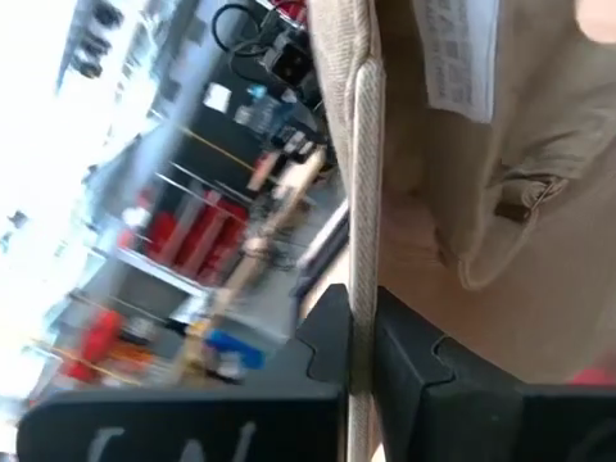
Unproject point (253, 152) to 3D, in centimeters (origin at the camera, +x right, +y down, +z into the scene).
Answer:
(-59.9, -87.1, 462.0)

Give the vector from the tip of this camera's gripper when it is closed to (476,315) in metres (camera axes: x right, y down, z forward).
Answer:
(0.053, 0.013, 0.051)

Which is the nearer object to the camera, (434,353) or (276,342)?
(434,353)

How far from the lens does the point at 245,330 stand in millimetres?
3355

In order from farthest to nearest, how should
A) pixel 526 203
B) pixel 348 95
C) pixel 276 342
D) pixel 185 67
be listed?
pixel 185 67, pixel 276 342, pixel 526 203, pixel 348 95

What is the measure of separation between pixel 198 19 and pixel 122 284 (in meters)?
2.868

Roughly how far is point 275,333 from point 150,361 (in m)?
0.988

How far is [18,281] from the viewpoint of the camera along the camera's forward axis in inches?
158.55

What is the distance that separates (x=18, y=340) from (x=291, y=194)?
11.368 ft

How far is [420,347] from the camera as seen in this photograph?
0.070m

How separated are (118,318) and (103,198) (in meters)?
1.793

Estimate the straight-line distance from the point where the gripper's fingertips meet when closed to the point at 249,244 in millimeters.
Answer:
2342

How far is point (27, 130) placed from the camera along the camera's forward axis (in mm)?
3786

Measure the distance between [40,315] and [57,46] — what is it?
2511 mm

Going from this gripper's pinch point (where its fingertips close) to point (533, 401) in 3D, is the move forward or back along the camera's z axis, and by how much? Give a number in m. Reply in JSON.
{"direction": "back", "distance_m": 0.074}

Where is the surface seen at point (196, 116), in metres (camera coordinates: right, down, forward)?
(-1.188, -1.232, 4.497)

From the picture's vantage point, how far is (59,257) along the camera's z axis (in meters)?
4.195

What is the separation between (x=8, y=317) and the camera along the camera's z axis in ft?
13.086

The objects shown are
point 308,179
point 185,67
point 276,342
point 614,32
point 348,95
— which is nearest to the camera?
point 348,95

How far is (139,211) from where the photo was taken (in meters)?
4.519

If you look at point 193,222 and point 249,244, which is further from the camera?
point 193,222

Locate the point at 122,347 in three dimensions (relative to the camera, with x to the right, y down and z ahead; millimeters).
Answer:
(-1361, 854, 3071)

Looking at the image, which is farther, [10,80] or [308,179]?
[10,80]

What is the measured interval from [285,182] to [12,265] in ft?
10.145

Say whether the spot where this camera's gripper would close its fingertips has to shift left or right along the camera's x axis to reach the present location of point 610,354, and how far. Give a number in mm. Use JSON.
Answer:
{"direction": "right", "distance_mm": 165}

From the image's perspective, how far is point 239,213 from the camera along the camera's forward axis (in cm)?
469.2

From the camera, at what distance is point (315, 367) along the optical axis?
0.065m
